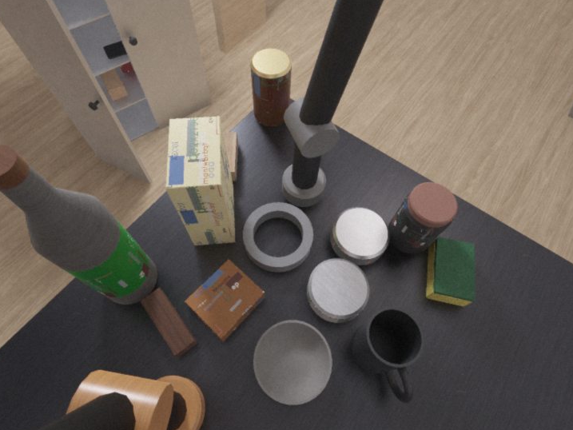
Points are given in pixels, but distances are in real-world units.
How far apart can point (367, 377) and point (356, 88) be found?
62.03 inches

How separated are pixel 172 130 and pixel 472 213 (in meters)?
0.48

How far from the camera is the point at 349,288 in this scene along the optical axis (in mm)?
518

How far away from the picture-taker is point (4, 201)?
1495 mm

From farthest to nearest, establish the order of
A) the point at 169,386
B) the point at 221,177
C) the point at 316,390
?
the point at 316,390 → the point at 221,177 → the point at 169,386

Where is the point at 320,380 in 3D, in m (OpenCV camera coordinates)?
(0.043, 0.210, 0.483)

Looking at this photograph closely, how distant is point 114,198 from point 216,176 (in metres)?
1.25

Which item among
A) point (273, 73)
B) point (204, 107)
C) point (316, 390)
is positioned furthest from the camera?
point (204, 107)

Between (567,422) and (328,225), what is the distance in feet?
1.30

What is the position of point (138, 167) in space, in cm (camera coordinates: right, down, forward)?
(-57.2, -18.5, 144.7)

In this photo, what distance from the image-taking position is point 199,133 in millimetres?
457

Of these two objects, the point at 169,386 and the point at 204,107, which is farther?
the point at 204,107

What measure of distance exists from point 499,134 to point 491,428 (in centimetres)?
156.5

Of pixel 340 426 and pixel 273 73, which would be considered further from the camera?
pixel 273 73

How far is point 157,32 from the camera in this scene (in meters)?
1.30

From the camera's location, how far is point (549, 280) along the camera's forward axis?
1.863 ft

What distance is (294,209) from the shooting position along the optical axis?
58.2 cm

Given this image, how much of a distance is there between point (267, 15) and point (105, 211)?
198.4cm

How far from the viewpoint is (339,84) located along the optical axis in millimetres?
399

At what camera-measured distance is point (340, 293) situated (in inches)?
20.25

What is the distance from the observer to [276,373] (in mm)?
497

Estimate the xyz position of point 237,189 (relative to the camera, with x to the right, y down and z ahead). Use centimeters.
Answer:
(-8.1, -4.4, 62.3)

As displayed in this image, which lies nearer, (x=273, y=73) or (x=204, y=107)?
(x=273, y=73)
